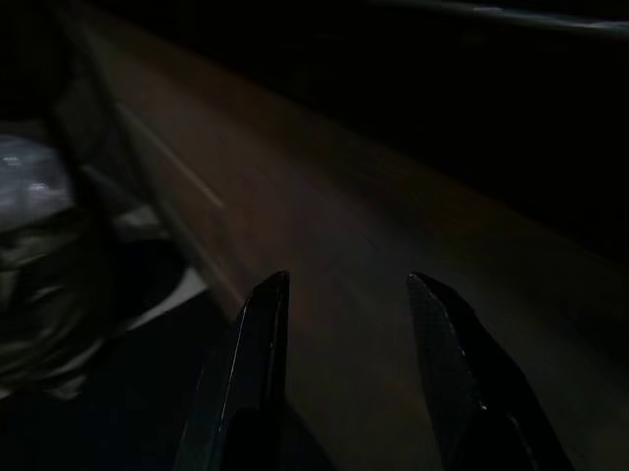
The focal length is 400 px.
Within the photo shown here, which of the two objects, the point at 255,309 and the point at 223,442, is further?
the point at 255,309

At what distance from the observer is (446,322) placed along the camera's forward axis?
86mm

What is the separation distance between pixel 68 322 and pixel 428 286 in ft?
3.459

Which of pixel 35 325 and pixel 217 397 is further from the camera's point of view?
pixel 35 325

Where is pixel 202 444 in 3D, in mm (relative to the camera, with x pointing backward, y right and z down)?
(-63, -17, 32)

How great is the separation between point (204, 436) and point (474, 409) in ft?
0.148

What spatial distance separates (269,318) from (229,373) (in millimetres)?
16

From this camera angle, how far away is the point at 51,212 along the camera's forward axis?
90.5 cm

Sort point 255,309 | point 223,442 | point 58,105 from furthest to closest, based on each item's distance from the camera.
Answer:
point 58,105
point 255,309
point 223,442

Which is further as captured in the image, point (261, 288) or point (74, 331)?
point (74, 331)

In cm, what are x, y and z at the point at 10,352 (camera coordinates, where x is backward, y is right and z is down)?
(-91.0, -68.5, 26.2)

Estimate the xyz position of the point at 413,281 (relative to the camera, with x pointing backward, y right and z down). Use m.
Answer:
(-0.107, 0.026, 0.012)

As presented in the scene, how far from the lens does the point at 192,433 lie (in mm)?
65

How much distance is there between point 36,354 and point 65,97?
582 millimetres

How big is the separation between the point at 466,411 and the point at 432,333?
0.070 feet

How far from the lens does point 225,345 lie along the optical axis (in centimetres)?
7.9

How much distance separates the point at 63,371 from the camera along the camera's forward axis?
955 mm

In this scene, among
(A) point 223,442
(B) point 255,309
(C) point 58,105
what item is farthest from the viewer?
(C) point 58,105

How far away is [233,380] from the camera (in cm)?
7.0

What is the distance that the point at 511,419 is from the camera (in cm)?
6.6

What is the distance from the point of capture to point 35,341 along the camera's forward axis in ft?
3.000

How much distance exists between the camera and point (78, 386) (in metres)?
0.958
